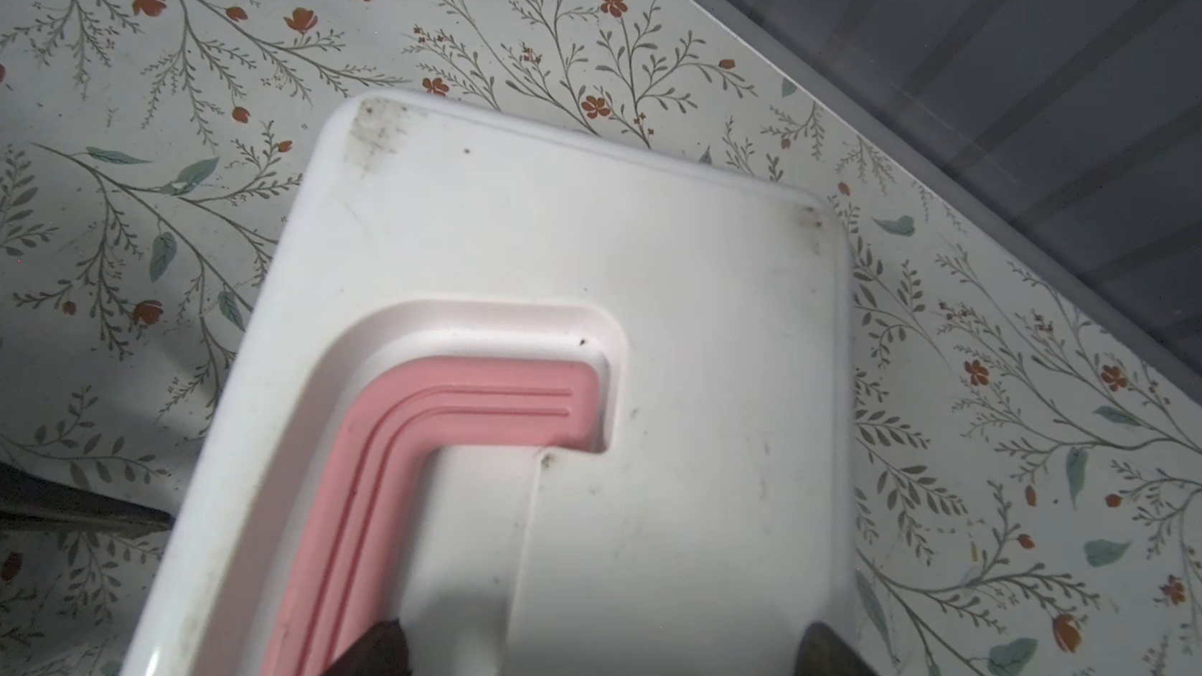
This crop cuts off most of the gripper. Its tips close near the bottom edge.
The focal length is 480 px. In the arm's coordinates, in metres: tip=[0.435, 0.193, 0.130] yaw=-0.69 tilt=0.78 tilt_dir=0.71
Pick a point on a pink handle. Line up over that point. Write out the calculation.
Pink handle: at (398, 434)
Spot straight below the gripper: (594, 652)
Gap right in the picture ≈ -0.040 m
Gap up in the picture ≈ 0.039 m
Picture right, in the arm's axes = (cos(yaw), sin(yaw)) = (cos(-0.69), sin(-0.69)) = (0.771, -0.637)
Picture up, in the arm's axes = (-sin(yaw), cos(yaw)) = (0.637, 0.771)
Move = gap right * picture right + gap up * picture up = -0.040 * (0.771, -0.637) + 0.039 * (0.637, 0.771) = (-0.006, 0.056) m
Target = tip + move = (0.435, 0.193) + (-0.006, 0.056) = (0.429, 0.249) m
Length of the move = sqrt((-0.006)^2 + 0.056^2) = 0.056 m
Already lined up (within 0.02 m)? 0.056 >= 0.02, so no
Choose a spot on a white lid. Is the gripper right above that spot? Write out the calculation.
White lid: at (682, 292)
Spot straight below the gripper: (594, 652)
Gap right in the picture ≈ 0.020 m
Gap up in the picture ≈ 0.071 m
Picture right, in the arm's axes = (cos(yaw), sin(yaw)) = (cos(-0.69), sin(-0.69)) = (0.771, -0.637)
Picture up, in the arm's axes = (-sin(yaw), cos(yaw)) = (0.637, 0.771)
Move = gap right * picture right + gap up * picture up = 0.020 * (0.771, -0.637) + 0.071 * (0.637, 0.771) = (0.061, 0.042) m
Target = tip + move = (0.435, 0.193) + (0.061, 0.042) = (0.496, 0.235) m
Length of the move = sqrt(0.061^2 + 0.042^2) = 0.074 m
Lined up (within 0.02 m)? 0.074 >= 0.02, so no
